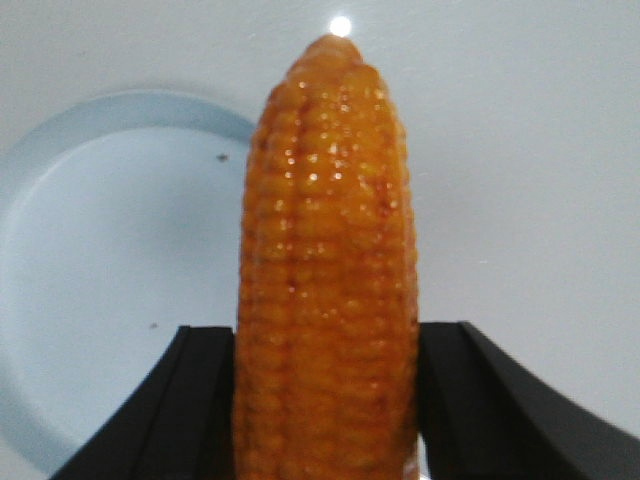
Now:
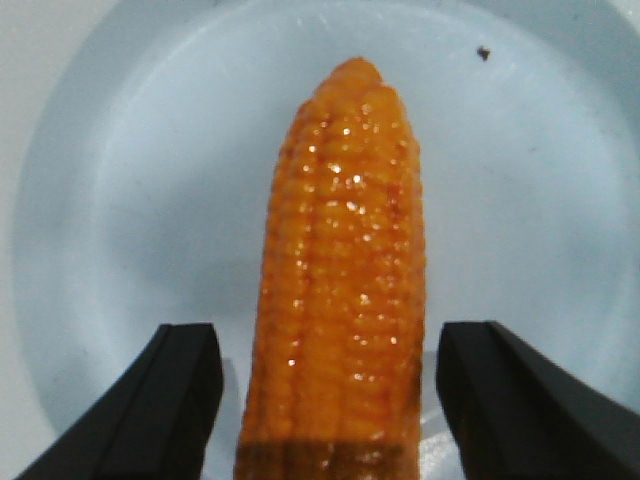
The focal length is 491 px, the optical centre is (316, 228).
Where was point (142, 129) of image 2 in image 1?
[18, 234]
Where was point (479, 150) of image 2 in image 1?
[221, 218]
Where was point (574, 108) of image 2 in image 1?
hidden
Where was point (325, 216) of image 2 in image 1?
moved
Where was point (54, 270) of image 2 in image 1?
out of view
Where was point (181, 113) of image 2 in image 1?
[41, 221]
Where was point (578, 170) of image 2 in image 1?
hidden
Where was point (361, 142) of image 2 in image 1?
moved
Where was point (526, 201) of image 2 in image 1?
hidden
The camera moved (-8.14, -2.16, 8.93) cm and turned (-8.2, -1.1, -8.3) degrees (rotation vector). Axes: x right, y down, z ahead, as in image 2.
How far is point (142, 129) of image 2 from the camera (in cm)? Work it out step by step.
In image 1: (18, 234)
Lens distortion: small
Corrected for the turn = (18, 234) rotated by (8.2, 1.1, 8.3) degrees = (34, 121)
Shift in x = 34 - 142 = -108 px
Pixels from centre = 34 - 316 = -282 px
Depth = (focal length × move right - pixels from centre × move ahead) / shift = (491 × (-8.14) - (-282) × 8.93) / (-108) = (-3996.74 - (-2518.26)) / (-108) = -1478.48 / (-108) = 13.7 cm
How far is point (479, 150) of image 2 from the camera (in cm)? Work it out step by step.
In image 1: (221, 218)
Lens distortion: small
Corrected for the turn = (221, 218) rotated by (8.2, 1.1, 8.3) degrees = (237, 134)
Shift in x = 237 - 479 = -242 px
Pixels from centre = 237 - 316 = -79 px
Depth = (focal length × move right - pixels from centre × move ahead) / shift = (491 × (-8.14) - (-79) × 8.93) / (-242) = (-3996.74 - (-705.47)) / (-242) = -3291.27 / (-242) = 13.6 cm
